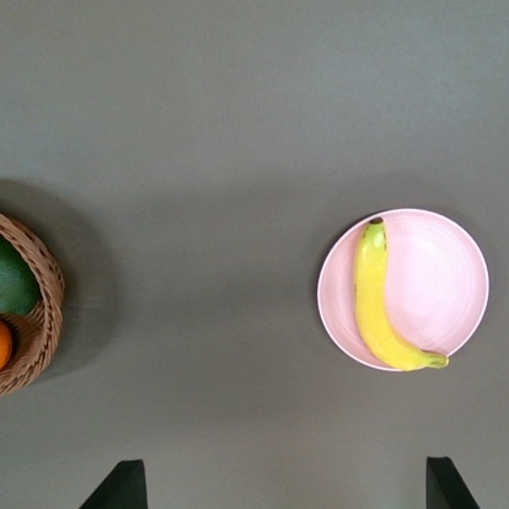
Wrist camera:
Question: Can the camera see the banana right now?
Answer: yes

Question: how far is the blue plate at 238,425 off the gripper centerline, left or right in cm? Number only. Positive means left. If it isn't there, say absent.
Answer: absent

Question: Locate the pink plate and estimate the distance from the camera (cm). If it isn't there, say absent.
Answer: 443,287, 56.8cm

